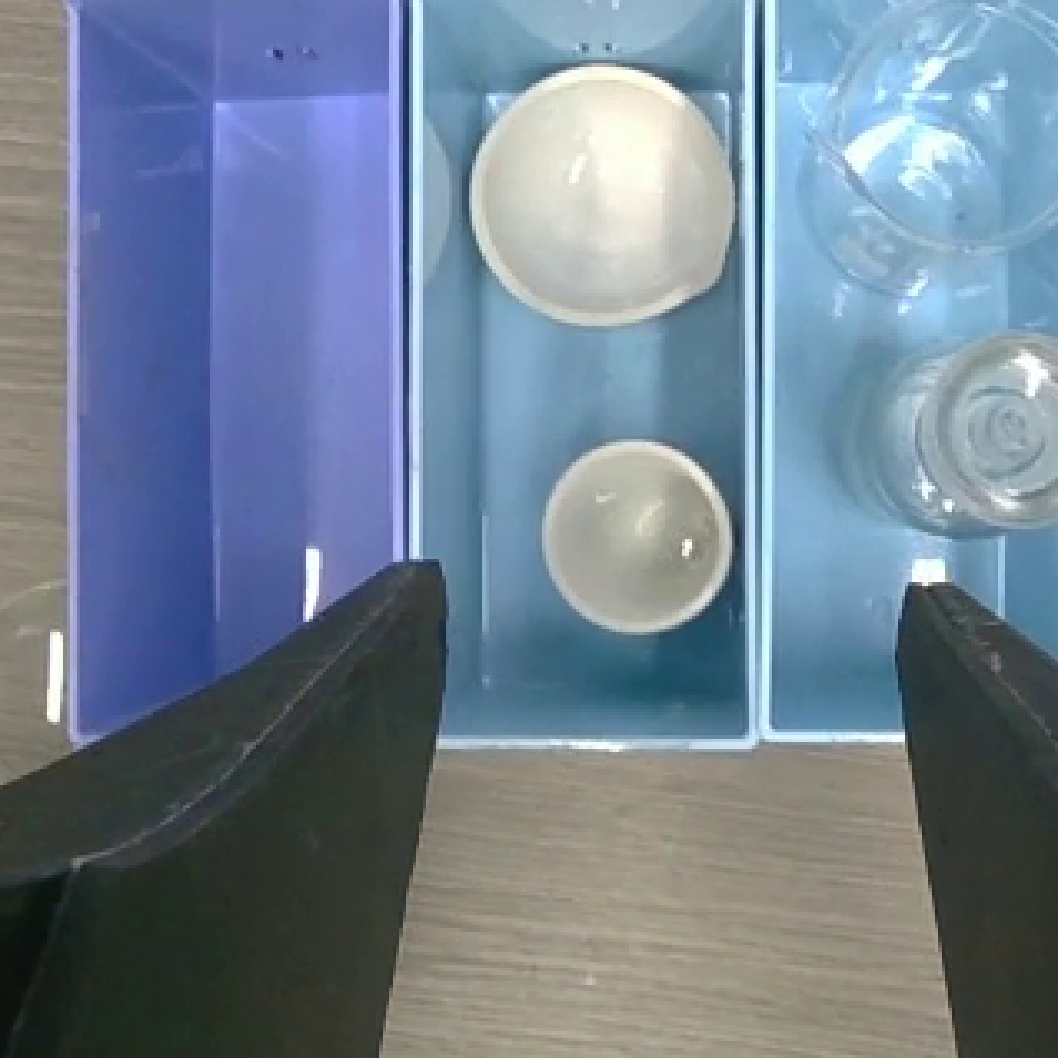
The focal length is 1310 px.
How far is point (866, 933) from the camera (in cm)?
34.2
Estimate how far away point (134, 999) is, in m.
0.07
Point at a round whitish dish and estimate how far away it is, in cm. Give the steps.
Pixel: (600, 177)
Edges: (602, 68), (602, 324)
Apparent span = 324 - 68 = 256 px
True span ≈ 6.4 cm
Depth = focal length · true span / apparent span = 1310 · 6.4 / 256 = 32.8 cm
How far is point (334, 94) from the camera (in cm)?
34.9
